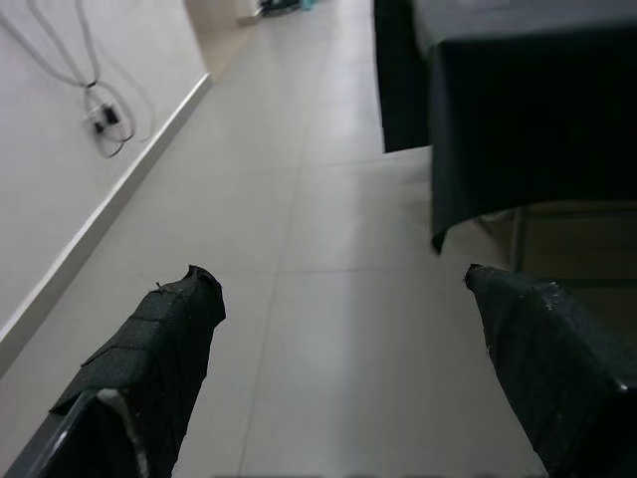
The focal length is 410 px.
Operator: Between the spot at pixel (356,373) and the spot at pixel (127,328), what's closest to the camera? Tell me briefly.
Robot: The spot at pixel (127,328).
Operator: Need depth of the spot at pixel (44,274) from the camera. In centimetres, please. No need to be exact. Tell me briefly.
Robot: About 117 centimeters.
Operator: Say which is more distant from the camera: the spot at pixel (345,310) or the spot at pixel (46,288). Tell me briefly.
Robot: I think the spot at pixel (46,288).
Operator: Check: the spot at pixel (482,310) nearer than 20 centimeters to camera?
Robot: yes
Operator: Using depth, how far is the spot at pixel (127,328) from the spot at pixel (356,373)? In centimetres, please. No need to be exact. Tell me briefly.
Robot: Looks like 85 centimeters.
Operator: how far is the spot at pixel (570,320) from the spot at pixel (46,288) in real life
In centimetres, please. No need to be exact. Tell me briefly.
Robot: approx 137 centimeters
